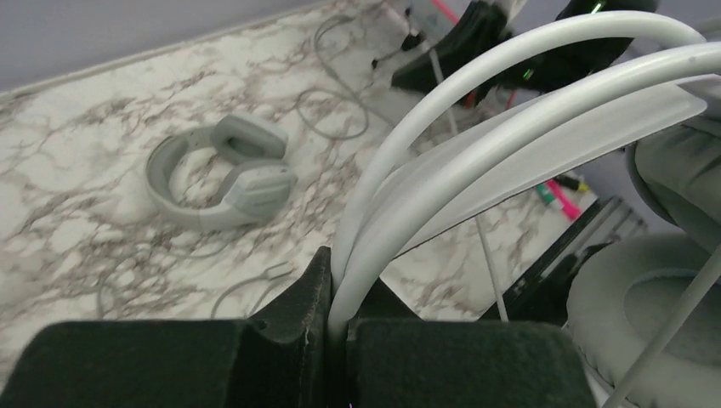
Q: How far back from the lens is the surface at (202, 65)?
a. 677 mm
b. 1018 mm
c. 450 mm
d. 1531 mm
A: a
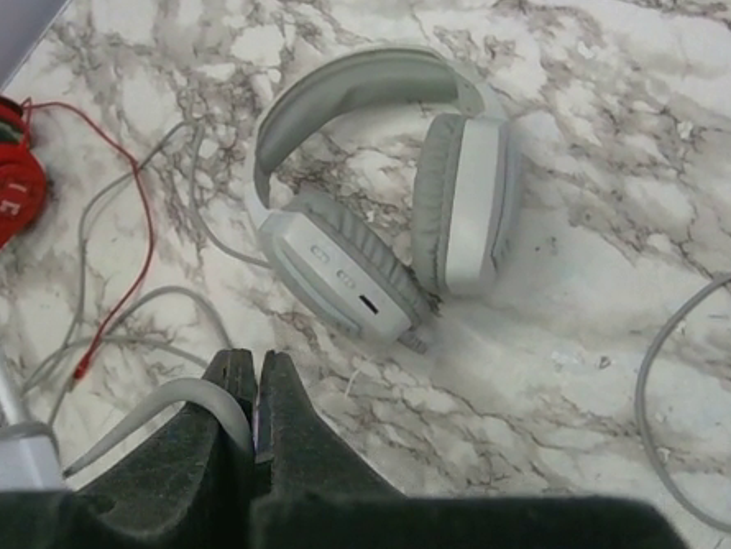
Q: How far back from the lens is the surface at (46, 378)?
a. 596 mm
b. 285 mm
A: a
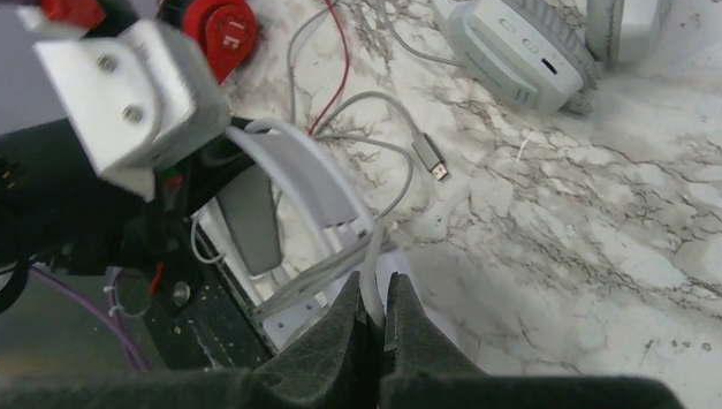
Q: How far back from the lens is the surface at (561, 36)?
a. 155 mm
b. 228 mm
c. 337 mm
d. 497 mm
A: c
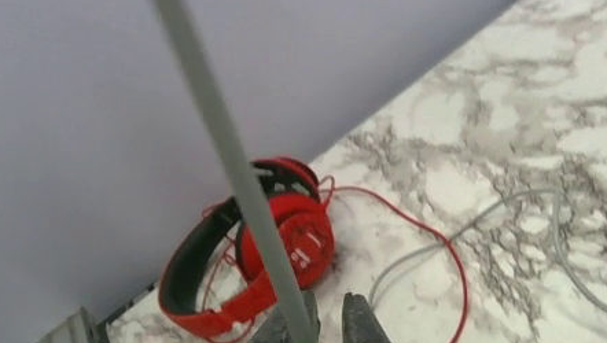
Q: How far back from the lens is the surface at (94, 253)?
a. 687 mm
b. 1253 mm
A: a
